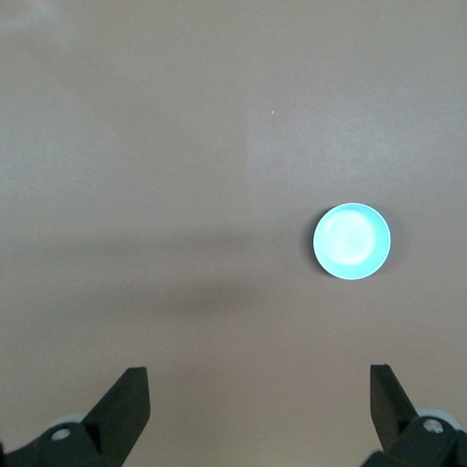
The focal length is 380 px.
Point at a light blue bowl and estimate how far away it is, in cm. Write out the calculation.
Pixel: (352, 233)
Edges: (313, 241), (390, 241)
Size in the image = 390 - 313 = 77 px
Real size ~ 12.3 cm
Depth = focal length * real size / size in the image = 380 * 12.3 / 77 = 60.7 cm
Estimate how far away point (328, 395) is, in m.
0.669
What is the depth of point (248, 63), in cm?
59.4
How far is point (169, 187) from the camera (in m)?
0.623
